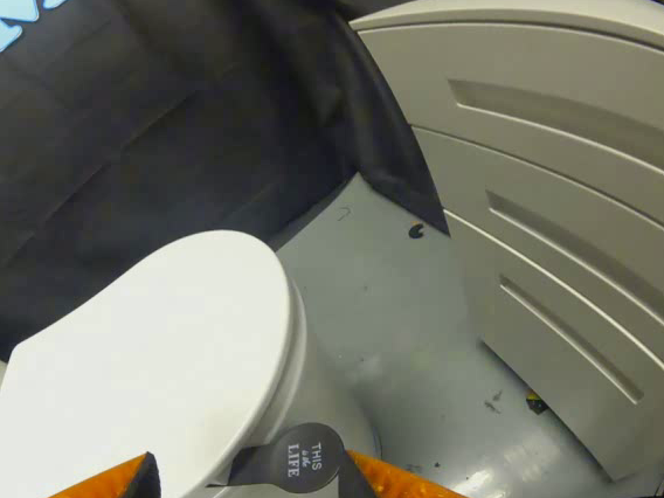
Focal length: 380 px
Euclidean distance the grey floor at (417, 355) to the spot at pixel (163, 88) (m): 0.962
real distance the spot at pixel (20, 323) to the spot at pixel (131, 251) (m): 0.451
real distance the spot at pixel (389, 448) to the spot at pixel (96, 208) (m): 0.973
